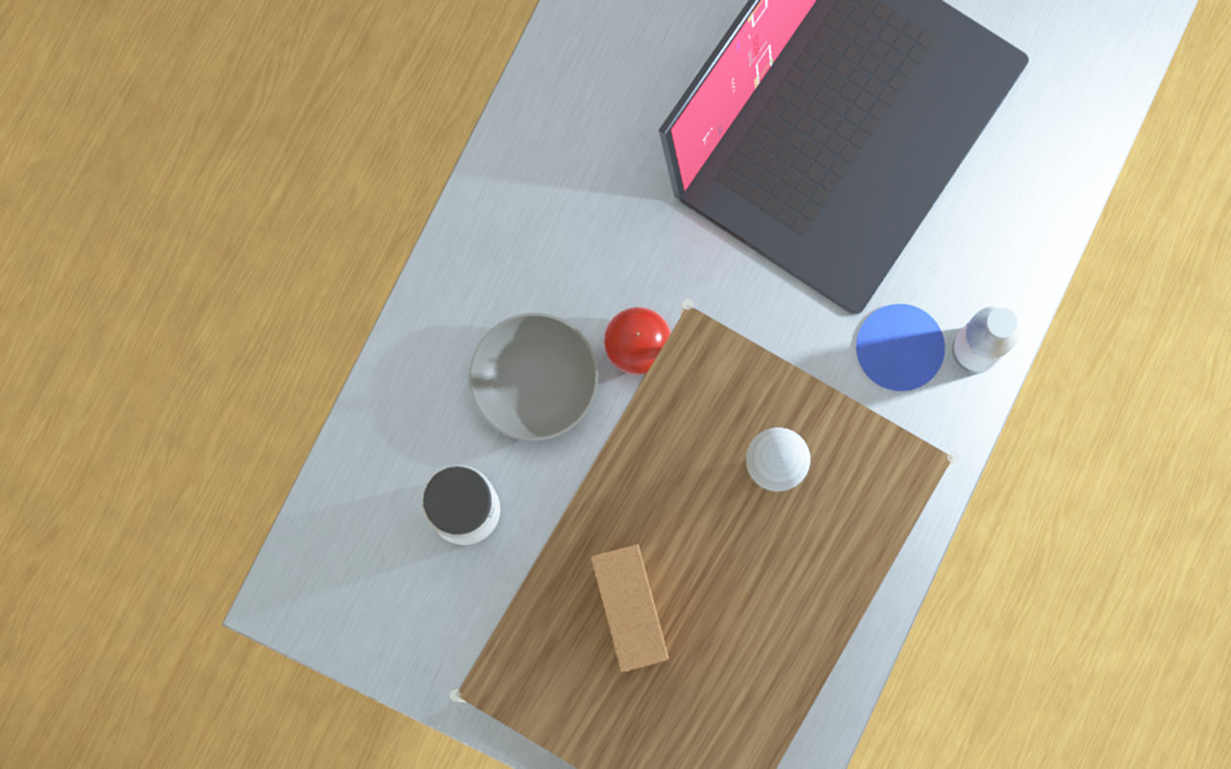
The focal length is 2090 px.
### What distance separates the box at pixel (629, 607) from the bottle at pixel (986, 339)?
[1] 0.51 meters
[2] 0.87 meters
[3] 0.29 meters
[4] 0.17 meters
1

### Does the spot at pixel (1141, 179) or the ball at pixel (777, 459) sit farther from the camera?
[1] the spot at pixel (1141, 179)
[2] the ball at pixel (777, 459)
1

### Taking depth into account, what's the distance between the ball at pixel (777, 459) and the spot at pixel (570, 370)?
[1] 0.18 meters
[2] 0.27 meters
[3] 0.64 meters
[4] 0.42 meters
4

